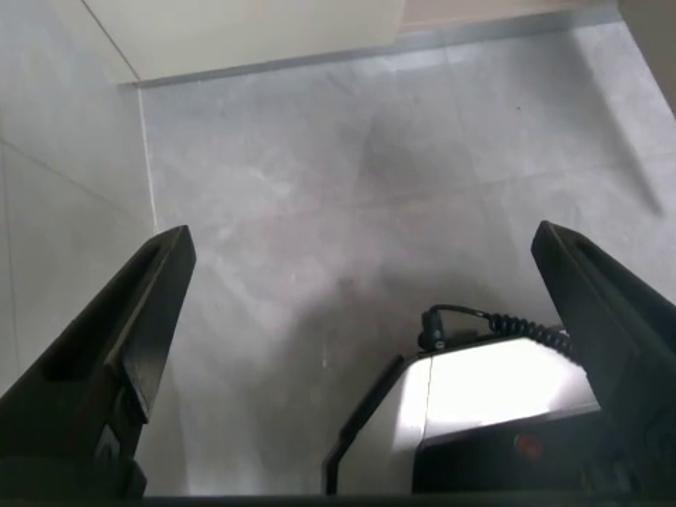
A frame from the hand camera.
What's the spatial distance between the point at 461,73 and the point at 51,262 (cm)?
72.6 cm

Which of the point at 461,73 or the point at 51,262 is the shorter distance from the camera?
the point at 51,262

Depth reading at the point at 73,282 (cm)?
47.0 cm

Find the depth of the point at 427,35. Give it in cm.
78.3 cm

